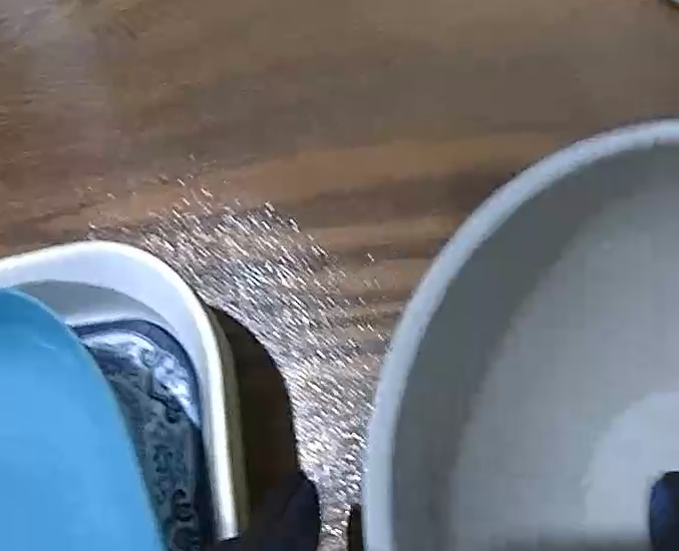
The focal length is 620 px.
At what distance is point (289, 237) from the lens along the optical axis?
0.561ft

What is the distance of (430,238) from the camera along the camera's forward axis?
16.4 centimetres

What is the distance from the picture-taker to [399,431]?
0.090 metres

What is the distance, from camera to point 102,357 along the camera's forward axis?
15.5 centimetres

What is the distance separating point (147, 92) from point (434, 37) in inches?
3.94

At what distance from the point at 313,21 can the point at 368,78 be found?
36 millimetres

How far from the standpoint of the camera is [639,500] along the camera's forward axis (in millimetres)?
122

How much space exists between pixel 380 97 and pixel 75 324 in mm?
112

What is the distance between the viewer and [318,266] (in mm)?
166

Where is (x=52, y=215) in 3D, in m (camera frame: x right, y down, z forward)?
(-0.096, -0.021, 0.189)

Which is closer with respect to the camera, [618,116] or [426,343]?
[426,343]

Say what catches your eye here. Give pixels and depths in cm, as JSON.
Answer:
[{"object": "white rectangular dish", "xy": [88, 271], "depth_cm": 14.9}, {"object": "big white bowl", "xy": [640, 340], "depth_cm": 12.4}]

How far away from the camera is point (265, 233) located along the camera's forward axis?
0.173m

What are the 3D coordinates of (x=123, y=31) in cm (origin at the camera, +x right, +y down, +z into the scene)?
(-9.0, -9.6, 22.2)

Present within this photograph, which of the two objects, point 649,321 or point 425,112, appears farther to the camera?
point 425,112

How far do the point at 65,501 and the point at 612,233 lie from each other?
0.141 metres

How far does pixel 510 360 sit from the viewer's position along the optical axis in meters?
0.116

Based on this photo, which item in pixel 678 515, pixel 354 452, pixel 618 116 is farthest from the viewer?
pixel 618 116
